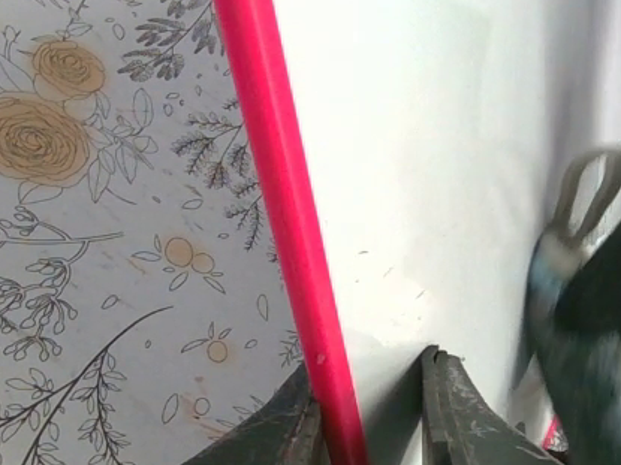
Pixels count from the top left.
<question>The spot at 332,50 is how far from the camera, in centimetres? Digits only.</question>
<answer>9.6</answer>
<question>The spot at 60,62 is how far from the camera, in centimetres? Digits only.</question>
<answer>27.6</answer>
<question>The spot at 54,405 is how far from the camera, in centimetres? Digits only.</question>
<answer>20.8</answer>
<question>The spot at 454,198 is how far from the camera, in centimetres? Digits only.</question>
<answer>14.1</answer>
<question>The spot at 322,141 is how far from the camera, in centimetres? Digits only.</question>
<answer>9.6</answer>
